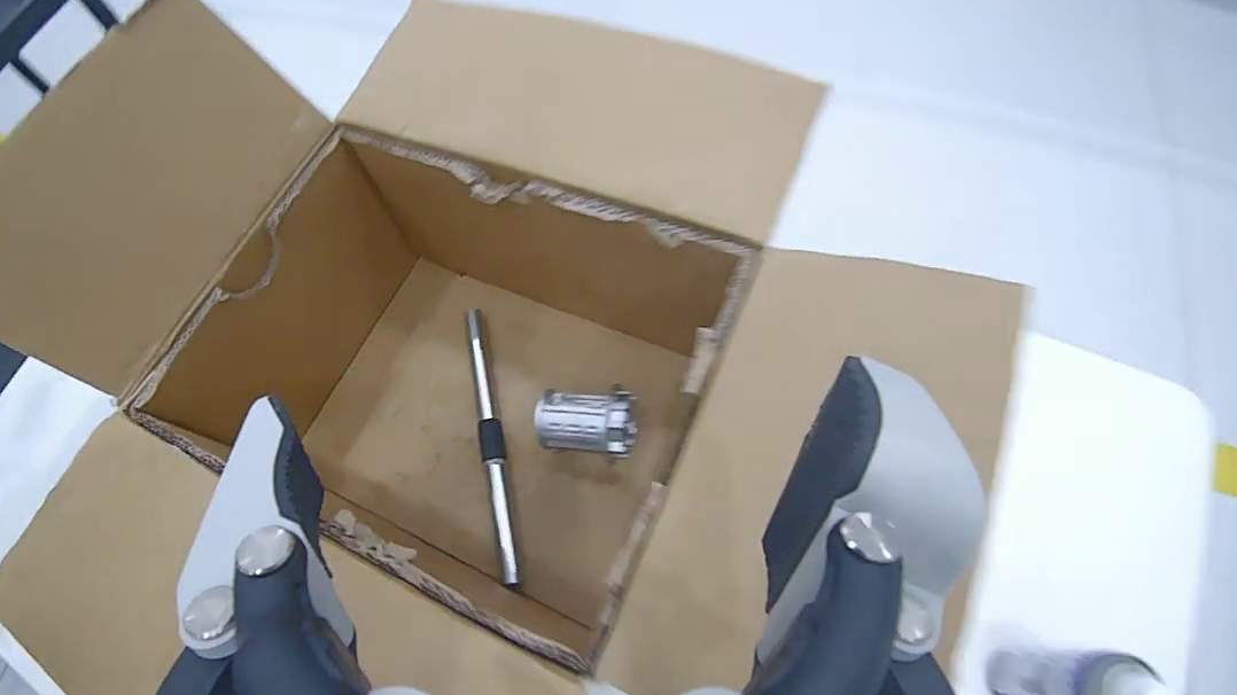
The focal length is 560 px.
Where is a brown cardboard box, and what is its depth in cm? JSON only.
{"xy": [597, 104], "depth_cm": 35.8}
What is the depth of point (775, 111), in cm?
33.8
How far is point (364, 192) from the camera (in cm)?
43.4
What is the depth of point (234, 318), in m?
0.371
